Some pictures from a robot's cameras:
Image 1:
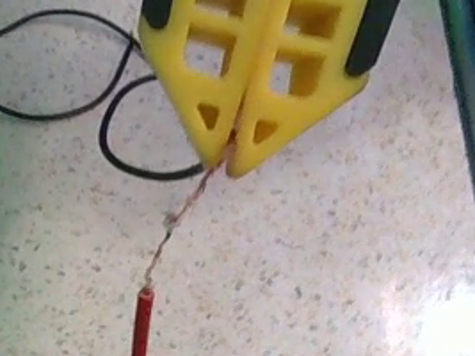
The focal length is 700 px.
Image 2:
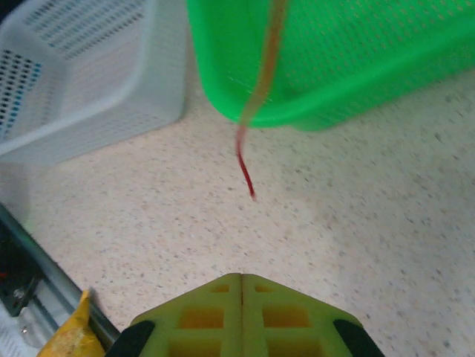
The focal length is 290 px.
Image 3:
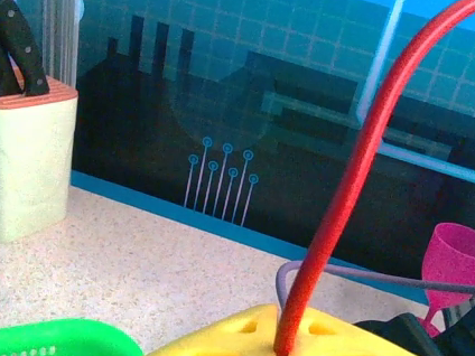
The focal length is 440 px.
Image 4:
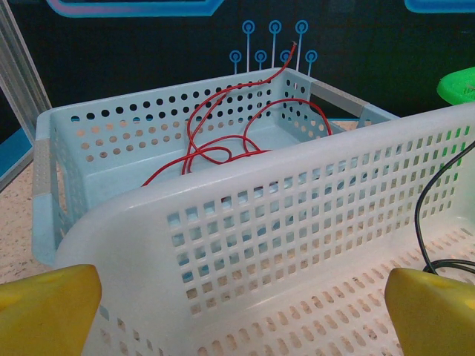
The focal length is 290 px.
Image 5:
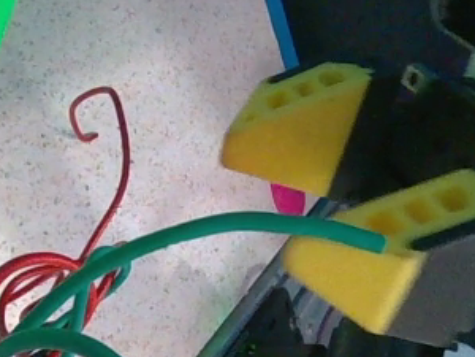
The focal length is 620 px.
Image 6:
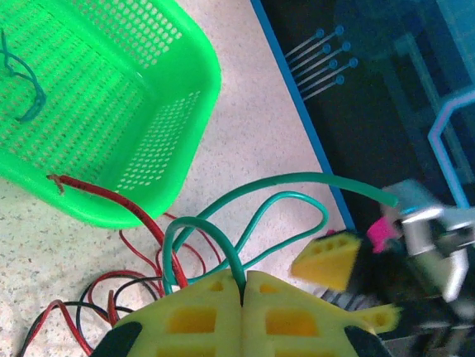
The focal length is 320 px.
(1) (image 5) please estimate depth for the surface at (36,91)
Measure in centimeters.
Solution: 35.2
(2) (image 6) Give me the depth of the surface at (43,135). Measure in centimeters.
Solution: 30.7
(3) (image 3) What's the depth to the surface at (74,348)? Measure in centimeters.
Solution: 39.3
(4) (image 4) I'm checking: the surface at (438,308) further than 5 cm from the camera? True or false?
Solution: true
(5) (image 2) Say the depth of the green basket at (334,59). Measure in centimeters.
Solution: 27.6
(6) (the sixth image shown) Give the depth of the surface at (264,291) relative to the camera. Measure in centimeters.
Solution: 8.0
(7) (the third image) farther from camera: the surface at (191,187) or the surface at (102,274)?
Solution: surface at (191,187)
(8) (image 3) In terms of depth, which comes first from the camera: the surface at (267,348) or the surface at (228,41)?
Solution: surface at (267,348)
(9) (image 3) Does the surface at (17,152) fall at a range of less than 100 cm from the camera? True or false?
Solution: true
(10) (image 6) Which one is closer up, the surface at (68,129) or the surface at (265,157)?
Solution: surface at (68,129)
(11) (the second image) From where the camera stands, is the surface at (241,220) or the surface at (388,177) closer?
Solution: surface at (388,177)
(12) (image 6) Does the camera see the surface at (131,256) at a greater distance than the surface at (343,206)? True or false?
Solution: false
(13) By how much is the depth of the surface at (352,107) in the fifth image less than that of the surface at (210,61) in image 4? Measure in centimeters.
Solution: 17.3
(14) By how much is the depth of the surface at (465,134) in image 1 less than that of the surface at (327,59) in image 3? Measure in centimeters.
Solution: 22.1
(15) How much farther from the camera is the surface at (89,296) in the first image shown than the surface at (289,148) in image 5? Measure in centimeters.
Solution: 6.2
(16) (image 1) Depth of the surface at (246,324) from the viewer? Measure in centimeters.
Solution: 32.2
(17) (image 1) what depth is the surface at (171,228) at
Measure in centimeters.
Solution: 33.7
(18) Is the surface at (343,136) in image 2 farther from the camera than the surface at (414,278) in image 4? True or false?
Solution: true
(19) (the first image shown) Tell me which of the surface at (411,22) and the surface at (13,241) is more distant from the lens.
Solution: surface at (411,22)
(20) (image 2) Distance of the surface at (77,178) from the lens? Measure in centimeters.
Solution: 42.8
